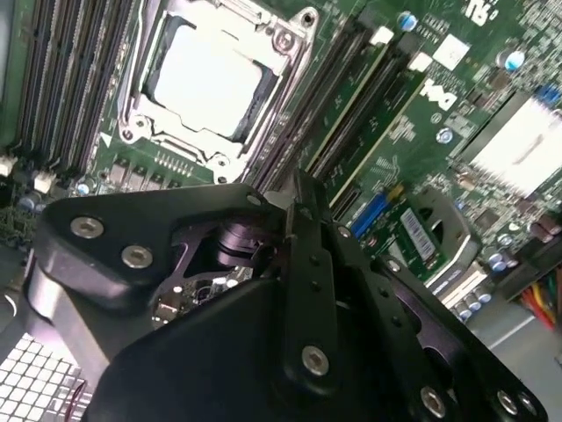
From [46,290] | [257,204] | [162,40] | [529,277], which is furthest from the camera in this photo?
[529,277]

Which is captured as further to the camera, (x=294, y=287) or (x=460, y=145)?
(x=460, y=145)

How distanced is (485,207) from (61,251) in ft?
0.722

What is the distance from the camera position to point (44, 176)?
0.605 feet

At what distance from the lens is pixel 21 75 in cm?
16.9

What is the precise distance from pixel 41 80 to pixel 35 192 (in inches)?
2.81

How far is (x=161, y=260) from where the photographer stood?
0.246ft

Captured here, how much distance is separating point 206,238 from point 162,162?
0.100 m

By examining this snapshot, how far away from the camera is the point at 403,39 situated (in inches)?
5.65

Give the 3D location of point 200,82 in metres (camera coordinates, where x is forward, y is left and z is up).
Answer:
(0.165, 0.038, 0.060)

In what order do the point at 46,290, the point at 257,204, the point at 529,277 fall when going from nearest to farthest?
the point at 46,290
the point at 257,204
the point at 529,277

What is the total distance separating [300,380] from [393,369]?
2.3 centimetres

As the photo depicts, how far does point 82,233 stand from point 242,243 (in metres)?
0.052

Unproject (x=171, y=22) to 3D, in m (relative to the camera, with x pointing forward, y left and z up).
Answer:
(0.153, 0.048, 0.082)

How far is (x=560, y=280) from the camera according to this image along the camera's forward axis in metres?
0.200

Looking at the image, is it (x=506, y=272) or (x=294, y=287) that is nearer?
(x=294, y=287)

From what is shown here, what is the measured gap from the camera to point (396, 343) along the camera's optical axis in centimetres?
7.9

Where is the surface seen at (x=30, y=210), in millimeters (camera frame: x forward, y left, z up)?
(215, 156, -1)

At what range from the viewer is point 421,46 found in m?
0.162

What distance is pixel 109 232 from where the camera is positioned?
75mm

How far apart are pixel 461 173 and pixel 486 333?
0.125 metres

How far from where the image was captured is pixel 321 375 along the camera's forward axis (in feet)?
0.206
